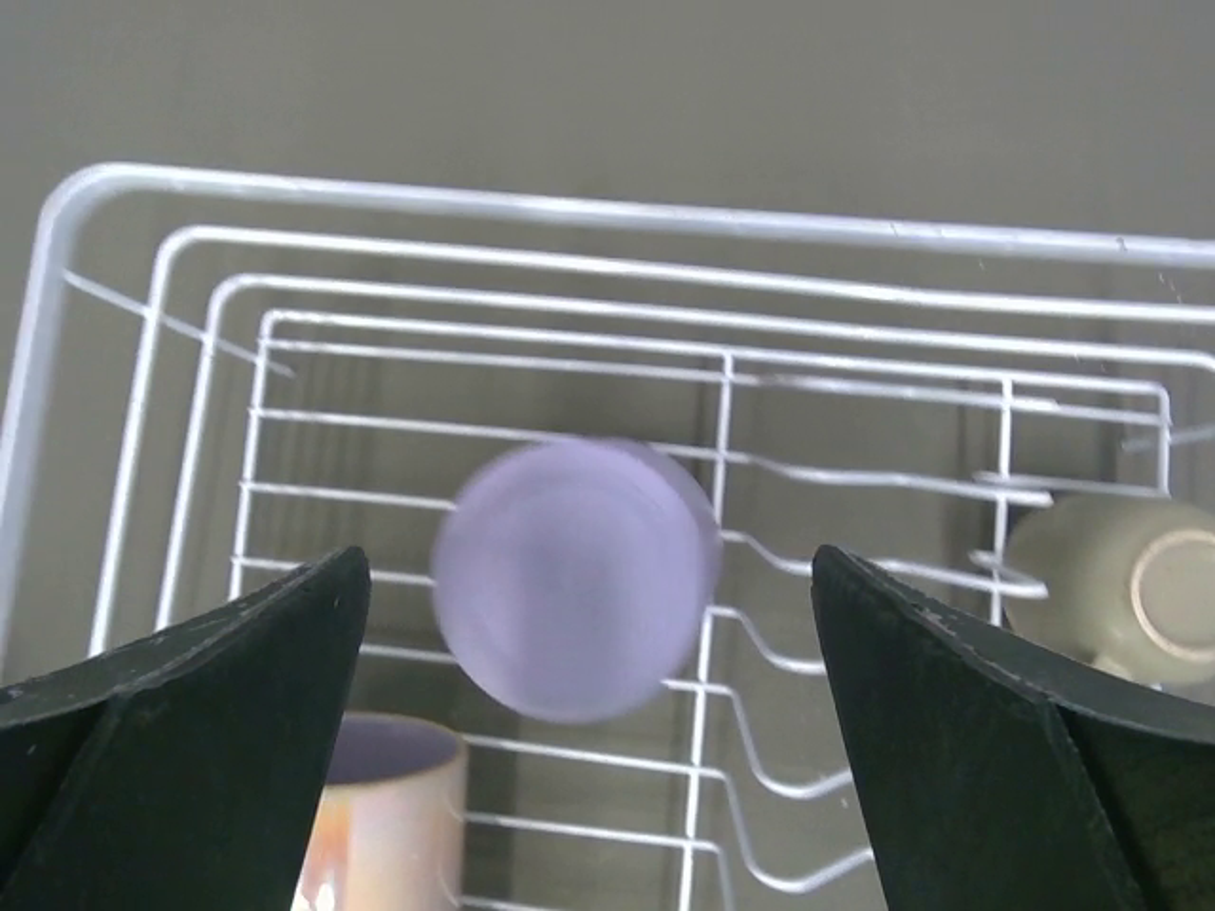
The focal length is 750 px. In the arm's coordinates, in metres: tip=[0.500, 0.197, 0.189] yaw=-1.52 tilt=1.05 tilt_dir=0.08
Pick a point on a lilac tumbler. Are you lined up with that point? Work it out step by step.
Lilac tumbler: at (576, 560)
Going straight down, the gripper lands at: (590, 563)
Error right in the picture ≈ -0.003 m
Error up in the picture ≈ 0.000 m
Picture right, in the arm's axes = (cos(yaw), sin(yaw)) = (cos(-1.52), sin(-1.52)) = (0.051, -0.999)
Picture up, in the arm's axes = (-sin(yaw), cos(yaw)) = (0.999, 0.051)
Move = error right * picture right + error up * picture up = -0.003 * (0.051, -0.999) + 0.000 * (0.999, 0.051) = (0.000, 0.003) m
New position = tip + move = (0.500, 0.197) + (0.000, 0.003) = (0.500, 0.200) m
Length of the move = sqrt(0.000^2 + 0.003^2) = 0.003 m
Lined up (within 0.02 m)? 0.003 < 0.02, so yes
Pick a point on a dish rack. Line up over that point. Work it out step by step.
Dish rack: at (690, 331)
Going straight down, the gripper lands at: (590, 563)
Error right in the picture ≈ 0.032 m
Error up in the picture ≈ 0.104 m
Picture right, in the arm's axes = (cos(yaw), sin(yaw)) = (cos(-1.52), sin(-1.52)) = (0.051, -0.999)
Picture up, in the arm's axes = (-sin(yaw), cos(yaw)) = (0.999, 0.051)
Move = error right * picture right + error up * picture up = 0.032 * (0.051, -0.999) + 0.104 * (0.999, 0.051) = (0.106, -0.027) m
New position = tip + move = (0.500, 0.197) + (0.106, -0.027) = (0.606, 0.170) m
Length of the move = sqrt(0.106^2 + (-0.027)^2) = 0.109 m
Lined up before moving (within 0.02 m)? 0.109 >= 0.02, so no
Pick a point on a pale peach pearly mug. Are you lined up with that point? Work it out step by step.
Pale peach pearly mug: at (386, 849)
Going straight down, the gripper lands at: (590, 563)
Error right in the picture ≈ -0.063 m
Error up in the picture ≈ -0.080 m
Picture right, in the arm's axes = (cos(yaw), sin(yaw)) = (cos(-1.52), sin(-1.52)) = (0.051, -0.999)
Picture up, in the arm's axes = (-sin(yaw), cos(yaw)) = (0.999, 0.051)
Move = error right * picture right + error up * picture up = -0.063 * (0.051, -0.999) + (-0.080) * (0.999, 0.051) = (-0.083, 0.059) m
New position = tip + move = (0.500, 0.197) + (-0.083, 0.059) = (0.417, 0.256) m
Length of the move = sqrt((-0.083)^2 + 0.059^2) = 0.102 m
Lined up (within 0.02 m)? 0.102 >= 0.02, so no
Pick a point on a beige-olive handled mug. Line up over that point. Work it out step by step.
Beige-olive handled mug: at (1124, 564)
Going straight down, the gripper lands at: (590, 563)
Error right in the picture ≈ 0.161 m
Error up in the picture ≈ 0.003 m
Picture right, in the arm's axes = (cos(yaw), sin(yaw)) = (cos(-1.52), sin(-1.52)) = (0.051, -0.999)
Picture up, in the arm's axes = (-sin(yaw), cos(yaw)) = (0.999, 0.051)
Move = error right * picture right + error up * picture up = 0.161 * (0.051, -0.999) + 0.003 * (0.999, 0.051) = (0.011, -0.161) m
New position = tip + move = (0.500, 0.197) + (0.011, -0.161) = (0.511, 0.036) m
Length of the move = sqrt(0.011^2 + (-0.161)^2) = 0.161 m
Lined up before moving (within 0.02 m)? 0.161 >= 0.02, so no
